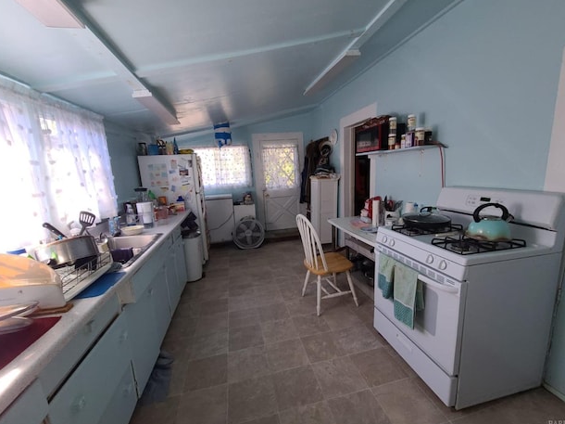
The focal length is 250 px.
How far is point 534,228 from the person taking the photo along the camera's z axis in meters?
1.30

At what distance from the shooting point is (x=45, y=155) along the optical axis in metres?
1.68

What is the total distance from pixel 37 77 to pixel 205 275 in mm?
2456

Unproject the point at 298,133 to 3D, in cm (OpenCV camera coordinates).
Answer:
(32, -154, 485)

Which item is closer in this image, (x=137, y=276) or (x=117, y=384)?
(x=117, y=384)

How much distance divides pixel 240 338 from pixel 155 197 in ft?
7.11

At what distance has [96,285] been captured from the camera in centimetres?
123

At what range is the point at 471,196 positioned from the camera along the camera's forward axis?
1.61m

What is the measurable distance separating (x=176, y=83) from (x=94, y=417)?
82.6 inches

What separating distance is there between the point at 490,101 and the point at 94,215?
2.97 m

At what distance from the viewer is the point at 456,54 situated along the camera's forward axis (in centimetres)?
173

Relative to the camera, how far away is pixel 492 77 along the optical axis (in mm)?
1521

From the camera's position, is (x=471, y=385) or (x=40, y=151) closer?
(x=471, y=385)

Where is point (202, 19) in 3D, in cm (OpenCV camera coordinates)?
(-40, -96, 125)

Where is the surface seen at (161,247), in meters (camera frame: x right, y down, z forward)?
(-1.02, 0.30, 2.08)

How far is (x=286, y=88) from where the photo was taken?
114 inches

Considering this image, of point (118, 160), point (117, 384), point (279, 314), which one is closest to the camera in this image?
point (117, 384)

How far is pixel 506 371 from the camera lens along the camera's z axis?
1.33m

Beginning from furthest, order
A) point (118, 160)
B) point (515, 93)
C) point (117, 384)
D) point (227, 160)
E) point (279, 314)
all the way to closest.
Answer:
point (227, 160) > point (118, 160) > point (279, 314) > point (515, 93) > point (117, 384)

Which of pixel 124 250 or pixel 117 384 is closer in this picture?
pixel 117 384

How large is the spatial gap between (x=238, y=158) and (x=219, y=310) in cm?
304

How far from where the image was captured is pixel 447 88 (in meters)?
1.81

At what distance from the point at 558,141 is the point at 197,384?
8.16 ft
